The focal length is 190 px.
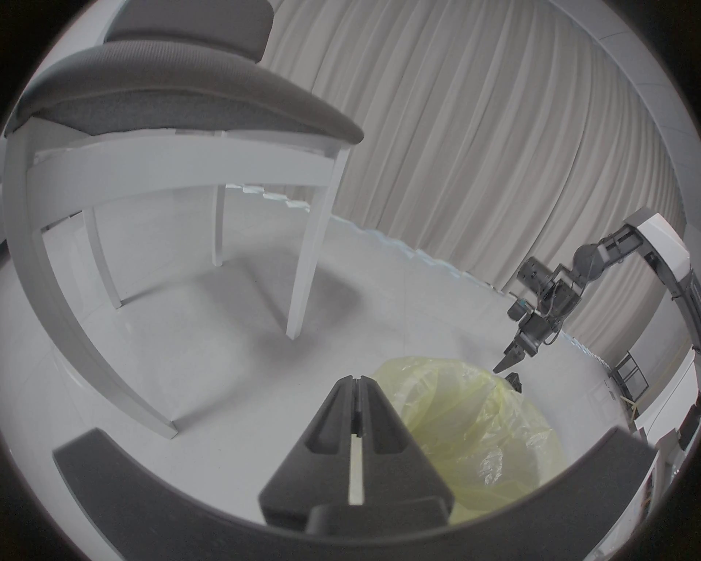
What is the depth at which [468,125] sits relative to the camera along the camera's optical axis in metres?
0.81

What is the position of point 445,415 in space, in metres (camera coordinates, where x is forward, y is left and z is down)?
(0.203, -0.126, 0.176)

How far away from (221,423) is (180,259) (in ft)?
1.79

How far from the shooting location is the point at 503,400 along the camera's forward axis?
0.18m

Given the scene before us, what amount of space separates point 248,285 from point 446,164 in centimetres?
125.8

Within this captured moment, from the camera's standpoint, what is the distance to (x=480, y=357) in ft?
2.00

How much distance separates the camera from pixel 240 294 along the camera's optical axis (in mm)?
496

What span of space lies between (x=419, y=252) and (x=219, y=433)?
1.37 metres

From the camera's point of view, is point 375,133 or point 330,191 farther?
point 375,133

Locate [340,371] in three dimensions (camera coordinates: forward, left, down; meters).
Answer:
(0.416, 0.026, 0.208)

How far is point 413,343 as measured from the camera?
56.7 centimetres

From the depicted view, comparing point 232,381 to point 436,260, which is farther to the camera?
point 436,260

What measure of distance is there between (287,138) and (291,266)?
1.620ft

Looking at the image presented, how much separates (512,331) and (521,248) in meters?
0.65

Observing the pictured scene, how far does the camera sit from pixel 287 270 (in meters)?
0.66

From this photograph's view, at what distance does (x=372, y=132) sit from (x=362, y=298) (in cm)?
107.4

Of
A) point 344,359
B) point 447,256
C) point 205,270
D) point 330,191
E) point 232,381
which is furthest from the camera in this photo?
point 447,256

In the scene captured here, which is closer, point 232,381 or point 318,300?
point 232,381

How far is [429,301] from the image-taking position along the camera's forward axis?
0.82 m

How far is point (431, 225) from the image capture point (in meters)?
1.19

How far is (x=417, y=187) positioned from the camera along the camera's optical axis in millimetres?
1093

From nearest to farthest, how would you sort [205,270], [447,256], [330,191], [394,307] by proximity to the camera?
[330,191] < [205,270] < [394,307] < [447,256]

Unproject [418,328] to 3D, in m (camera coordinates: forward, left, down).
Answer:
(0.638, -0.237, 0.161)
